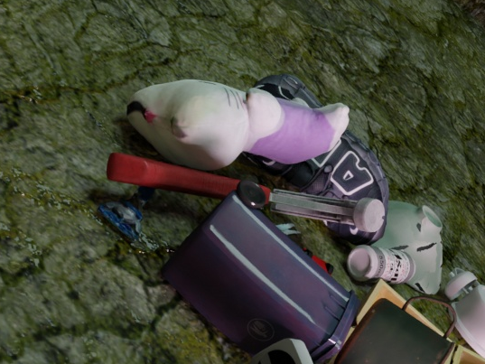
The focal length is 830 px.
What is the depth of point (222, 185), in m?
0.803
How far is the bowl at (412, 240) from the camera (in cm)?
115.3
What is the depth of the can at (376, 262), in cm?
102.4
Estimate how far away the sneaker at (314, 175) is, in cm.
98.9
